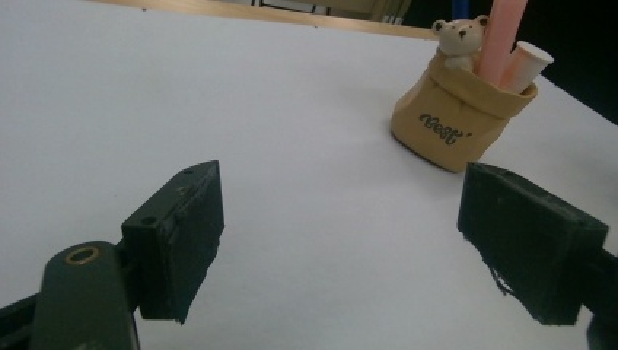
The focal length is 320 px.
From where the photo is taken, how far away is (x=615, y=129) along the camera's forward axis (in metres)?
0.450

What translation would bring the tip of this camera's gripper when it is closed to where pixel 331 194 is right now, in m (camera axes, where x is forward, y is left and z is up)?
(0.097, -0.005, -0.011)

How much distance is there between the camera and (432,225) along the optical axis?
0.213 metres

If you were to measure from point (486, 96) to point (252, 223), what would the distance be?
177 mm

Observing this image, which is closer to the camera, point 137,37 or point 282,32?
point 137,37

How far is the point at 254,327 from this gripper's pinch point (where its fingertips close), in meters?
0.078

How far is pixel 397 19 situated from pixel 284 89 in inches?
69.19

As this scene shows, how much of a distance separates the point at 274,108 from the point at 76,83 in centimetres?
14.0

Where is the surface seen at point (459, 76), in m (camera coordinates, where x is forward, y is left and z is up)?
(0.218, -0.105, 0.068)

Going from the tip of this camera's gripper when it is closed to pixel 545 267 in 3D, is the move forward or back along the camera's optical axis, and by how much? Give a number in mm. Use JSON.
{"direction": "back", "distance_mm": 43}

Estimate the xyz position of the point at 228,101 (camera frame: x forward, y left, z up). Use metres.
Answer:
(0.249, 0.064, 0.058)

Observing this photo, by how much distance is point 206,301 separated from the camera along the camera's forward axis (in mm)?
141

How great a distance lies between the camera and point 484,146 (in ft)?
0.795

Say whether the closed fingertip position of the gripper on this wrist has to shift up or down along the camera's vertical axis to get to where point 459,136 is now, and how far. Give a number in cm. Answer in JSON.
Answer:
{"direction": "up", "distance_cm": 3.1}

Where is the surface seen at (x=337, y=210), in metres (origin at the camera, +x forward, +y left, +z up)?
(0.200, -0.018, -0.022)

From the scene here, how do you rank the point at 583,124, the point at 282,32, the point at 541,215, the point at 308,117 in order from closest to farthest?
the point at 541,215, the point at 308,117, the point at 282,32, the point at 583,124

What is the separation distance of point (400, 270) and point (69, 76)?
10.05 inches

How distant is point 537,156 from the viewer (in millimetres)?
328

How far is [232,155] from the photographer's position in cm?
20.9

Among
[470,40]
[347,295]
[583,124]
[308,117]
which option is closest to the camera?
[347,295]

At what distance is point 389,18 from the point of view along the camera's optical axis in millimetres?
1791

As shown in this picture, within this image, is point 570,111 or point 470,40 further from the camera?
point 570,111

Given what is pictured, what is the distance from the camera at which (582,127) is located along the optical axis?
42.2 cm

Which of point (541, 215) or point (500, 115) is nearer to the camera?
point (541, 215)

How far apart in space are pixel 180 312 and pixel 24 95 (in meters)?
0.213

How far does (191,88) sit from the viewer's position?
0.816 ft

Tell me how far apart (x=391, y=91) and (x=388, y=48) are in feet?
0.406
